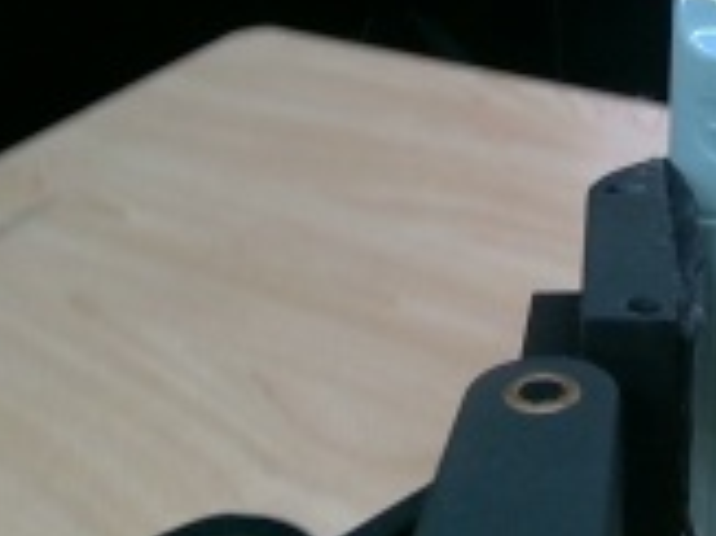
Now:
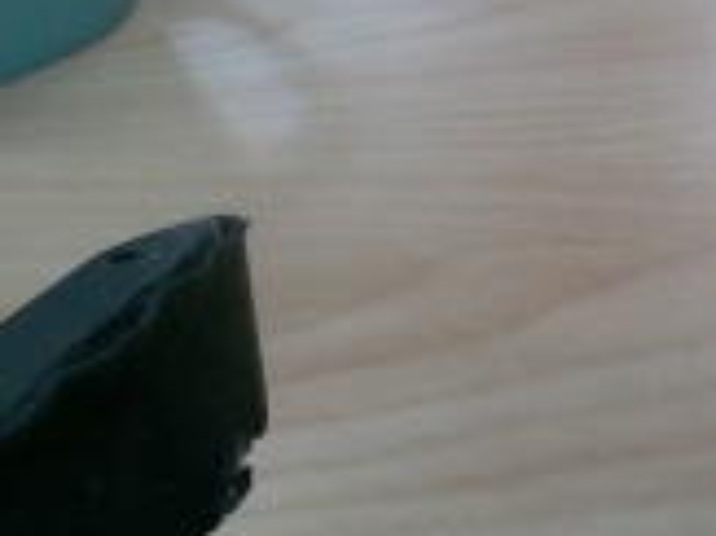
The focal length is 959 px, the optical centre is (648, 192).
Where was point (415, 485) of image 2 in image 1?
out of view
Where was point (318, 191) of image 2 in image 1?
out of view
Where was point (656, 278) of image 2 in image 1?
out of view
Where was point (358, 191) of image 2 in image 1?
out of view
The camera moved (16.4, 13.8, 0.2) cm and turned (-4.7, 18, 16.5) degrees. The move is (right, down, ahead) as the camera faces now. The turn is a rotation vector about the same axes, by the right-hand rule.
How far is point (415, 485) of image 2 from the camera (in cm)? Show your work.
Match in image 1: out of view, so can't triangulate
Depth ~ 15.5 cm
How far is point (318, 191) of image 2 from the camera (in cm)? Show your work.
Match in image 1: out of view, so can't triangulate
Depth ~ 21.5 cm
